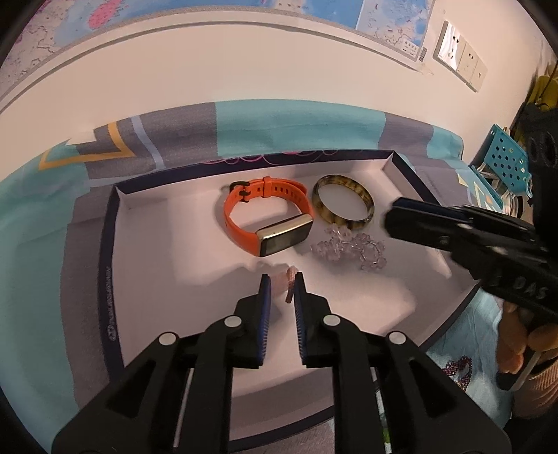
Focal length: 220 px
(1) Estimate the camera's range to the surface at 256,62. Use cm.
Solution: 18.1cm.
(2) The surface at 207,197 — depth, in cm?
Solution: 17.0cm.
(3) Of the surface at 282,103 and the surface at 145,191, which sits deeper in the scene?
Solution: The surface at 282,103.
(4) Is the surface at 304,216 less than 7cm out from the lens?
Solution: No.
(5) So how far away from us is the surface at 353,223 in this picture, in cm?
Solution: 17.2cm.
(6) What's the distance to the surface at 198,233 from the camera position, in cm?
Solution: 15.1cm.
